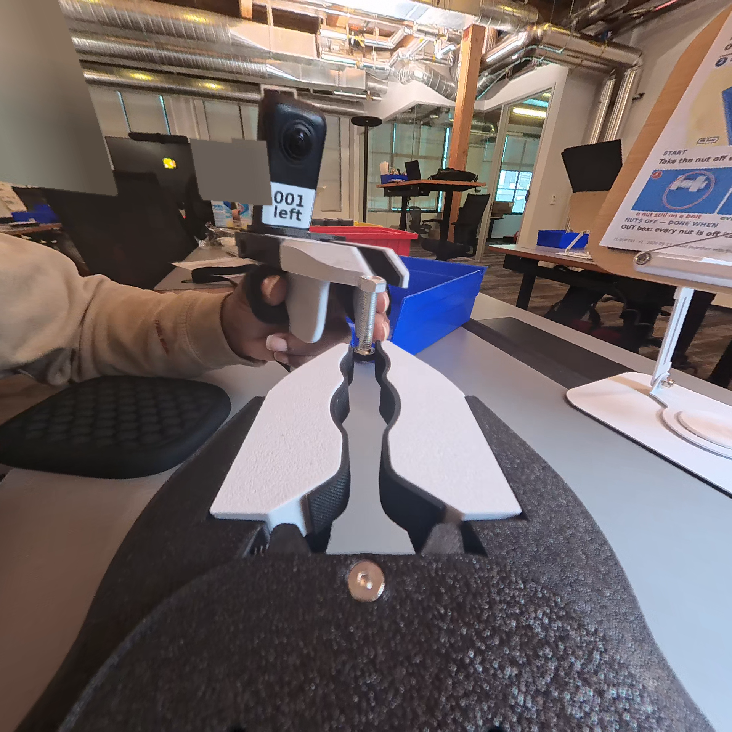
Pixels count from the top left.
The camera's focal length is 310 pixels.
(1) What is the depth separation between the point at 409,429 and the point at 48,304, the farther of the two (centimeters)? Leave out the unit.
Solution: 19.4
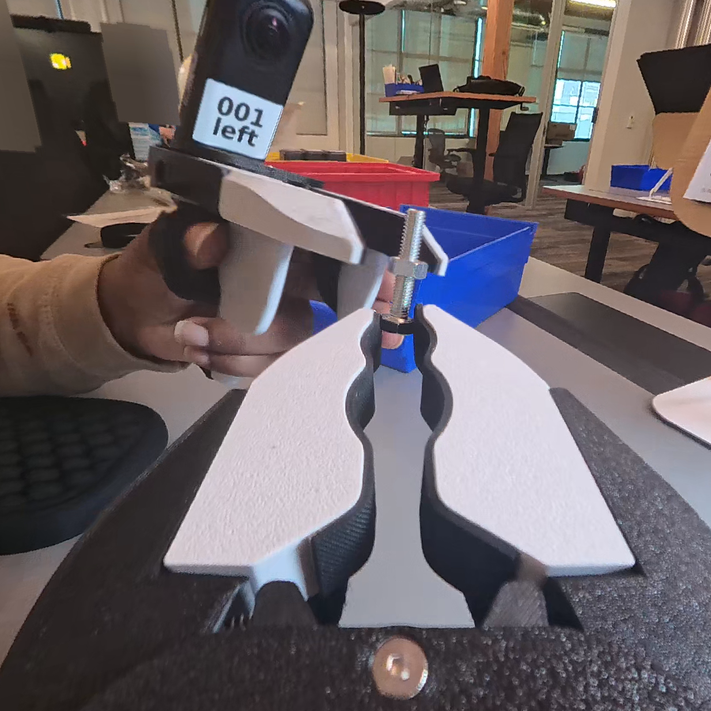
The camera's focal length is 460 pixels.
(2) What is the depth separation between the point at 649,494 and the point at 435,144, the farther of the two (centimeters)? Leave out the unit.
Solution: 454.6
